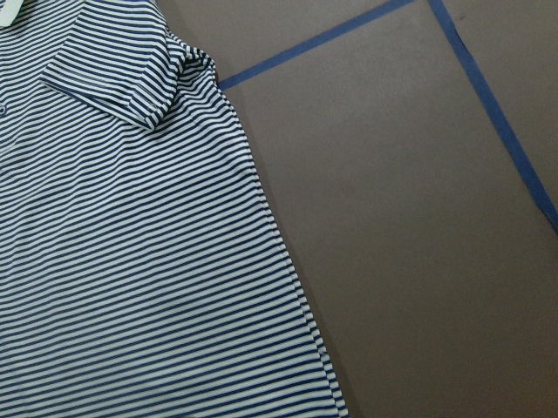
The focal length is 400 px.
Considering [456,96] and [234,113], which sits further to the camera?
[234,113]

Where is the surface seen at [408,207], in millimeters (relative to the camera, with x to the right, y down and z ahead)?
(95, 0, 299)

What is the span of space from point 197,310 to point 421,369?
0.172m

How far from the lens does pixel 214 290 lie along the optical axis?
12.72 inches

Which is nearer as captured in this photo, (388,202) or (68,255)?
(388,202)

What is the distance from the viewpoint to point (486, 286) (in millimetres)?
276

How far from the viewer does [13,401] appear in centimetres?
35.0

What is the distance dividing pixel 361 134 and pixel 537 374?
0.203m

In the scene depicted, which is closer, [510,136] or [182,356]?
[510,136]

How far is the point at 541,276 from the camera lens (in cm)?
26.8

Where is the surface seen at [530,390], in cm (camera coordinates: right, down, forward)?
(16.1, 11.8, 25.8)

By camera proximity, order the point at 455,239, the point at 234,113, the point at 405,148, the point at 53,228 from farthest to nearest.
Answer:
the point at 53,228 > the point at 234,113 > the point at 405,148 > the point at 455,239

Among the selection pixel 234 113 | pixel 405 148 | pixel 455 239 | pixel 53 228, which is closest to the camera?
pixel 455 239

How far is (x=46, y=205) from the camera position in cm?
38.0

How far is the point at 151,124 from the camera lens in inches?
14.10

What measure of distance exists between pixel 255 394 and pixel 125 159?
228 millimetres

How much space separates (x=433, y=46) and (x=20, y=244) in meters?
0.404

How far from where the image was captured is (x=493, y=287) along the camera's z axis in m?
0.275

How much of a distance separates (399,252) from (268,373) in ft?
0.432

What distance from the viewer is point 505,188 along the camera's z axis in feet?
0.932

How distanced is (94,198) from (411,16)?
12.38 inches

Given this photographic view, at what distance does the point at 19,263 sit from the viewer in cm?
37.4

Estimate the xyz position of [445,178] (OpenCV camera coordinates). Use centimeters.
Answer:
(12.1, -2.2, 29.6)
